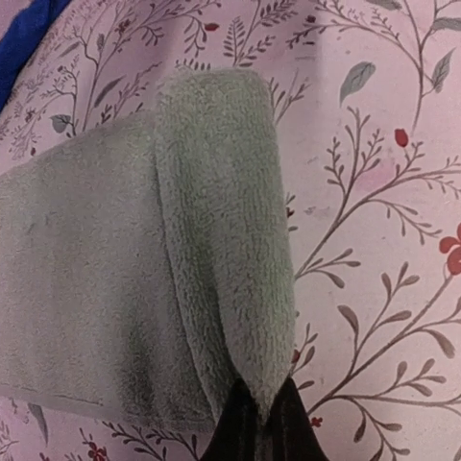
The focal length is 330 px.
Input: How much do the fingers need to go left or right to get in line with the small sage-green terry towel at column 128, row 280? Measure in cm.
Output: 5.2 centimeters to the left.
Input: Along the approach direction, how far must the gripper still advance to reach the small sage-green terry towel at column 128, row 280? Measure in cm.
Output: 3.3 centimeters from the fingertips.
